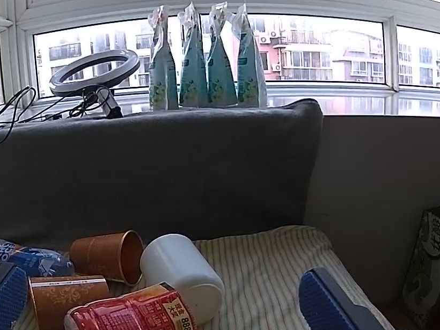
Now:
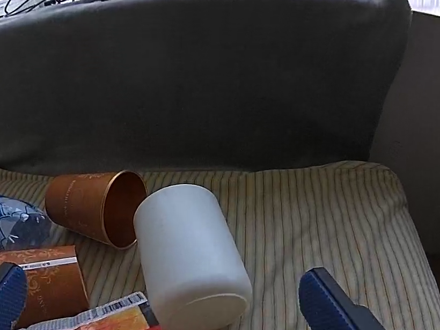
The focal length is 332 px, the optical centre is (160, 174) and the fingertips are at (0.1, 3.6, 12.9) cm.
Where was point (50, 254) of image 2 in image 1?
[84, 277]
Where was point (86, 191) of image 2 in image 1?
[104, 243]
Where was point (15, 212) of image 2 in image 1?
[51, 256]
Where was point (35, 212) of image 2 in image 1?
[65, 258]
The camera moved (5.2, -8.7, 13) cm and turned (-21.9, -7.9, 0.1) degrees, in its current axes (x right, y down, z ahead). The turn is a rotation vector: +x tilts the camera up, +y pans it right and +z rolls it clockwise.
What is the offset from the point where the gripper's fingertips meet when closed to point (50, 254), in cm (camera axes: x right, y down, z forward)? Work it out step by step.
Match in image 1: (84, 277)
Lens distortion: small
Without the rotation = (84, 277) rotated by (21.9, 7.9, -0.1) degrees = (134, 146)
Disparity in y = 146 - 254 = -108 px
Pixels from centre = 146 - 174 = -28 px
Depth = (focal length · move down - pixels from centre · move ahead) / disparity = (332 · (-8.7) - (-28) · 13) / (-108) = (-2888.4 - (-364)) / (-108) = -2524.4 / (-108) = 23.4 cm
Right of the camera ≈ -8.3 cm
Down from the camera ≈ 5.9 cm
From the fingertips = (right, down, depth) - fingertips = (-8.3, 5.9, 23.4) - (0.1, 3.6, 12.9) = (-8.4, 2.3, 10.5) cm
Between the fingers? no
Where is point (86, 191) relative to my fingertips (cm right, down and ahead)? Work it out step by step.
Match in image 1: (104, 243)
Lens distortion: small
Without the rotation = (104, 243) rotated by (21.9, 7.9, -0.1) degrees = (151, 114)
Disparity in y = 114 - 191 = -77 px
Pixels from centre = 114 - 174 = -60 px
Depth = (focal length · move down - pixels from centre · move ahead) / disparity = (332 · (-8.7) - (-60) · 13) / (-77) = (-2888.4 - (-780)) / (-77) = -2108.4 / (-77) = 27.4 cm
Right of the camera = (x - centre x) · depth / focal length = (86 - 160) · 27.4 / 332 = -6.1 cm
Down from the camera = (y - centre y) · depth / focal length = (191 - 174) · 27.4 / 332 = 1.4 cm
From the fingertips = (right, down, depth) - fingertips = (-6.1, 1.4, 27.4) - (0.1, 3.6, 12.9) = (-6.2, -2.2, 14.5) cm
Between the fingers? no
